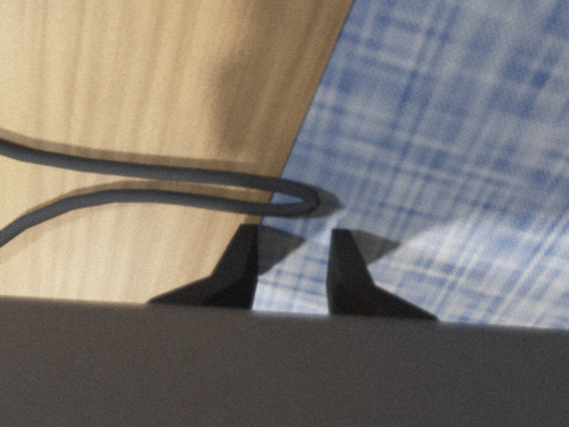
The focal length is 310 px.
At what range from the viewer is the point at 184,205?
8.0 centimetres

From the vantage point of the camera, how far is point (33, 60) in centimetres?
7.1

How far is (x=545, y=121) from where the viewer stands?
2.86 inches

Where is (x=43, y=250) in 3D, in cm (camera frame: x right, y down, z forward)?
(-7.2, 1.1, 9.2)

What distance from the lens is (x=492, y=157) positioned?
3.01 inches

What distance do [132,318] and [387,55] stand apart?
0.07 meters

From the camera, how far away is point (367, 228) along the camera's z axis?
8.6 cm

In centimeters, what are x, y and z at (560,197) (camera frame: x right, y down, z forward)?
(7.2, -0.4, 8.0)

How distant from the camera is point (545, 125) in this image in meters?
0.07

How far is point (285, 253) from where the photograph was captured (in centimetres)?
9.0

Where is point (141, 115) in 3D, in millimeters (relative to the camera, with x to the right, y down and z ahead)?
(-35, -24, 75)

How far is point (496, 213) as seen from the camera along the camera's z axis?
0.08 meters

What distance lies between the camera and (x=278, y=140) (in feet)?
0.25
